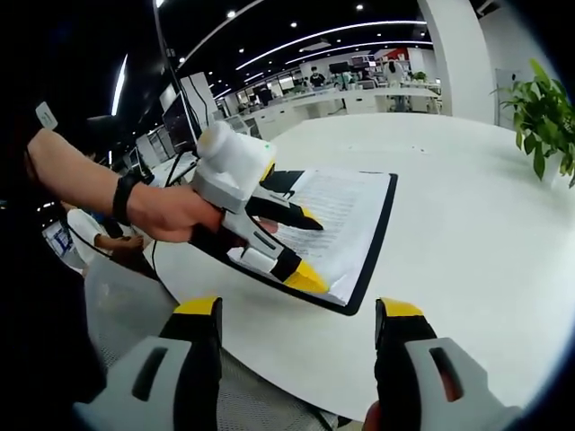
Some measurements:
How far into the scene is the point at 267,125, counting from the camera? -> ~2691 millimeters
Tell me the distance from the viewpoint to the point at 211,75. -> ~3844 millimeters
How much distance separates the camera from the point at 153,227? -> ~173 millimeters
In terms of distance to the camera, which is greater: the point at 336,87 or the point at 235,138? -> the point at 336,87
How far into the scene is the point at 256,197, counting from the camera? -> ~231 millimeters
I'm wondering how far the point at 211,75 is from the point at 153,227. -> ~5927 millimeters
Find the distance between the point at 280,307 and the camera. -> ~227 millimeters
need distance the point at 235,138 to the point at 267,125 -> ~2933 millimeters
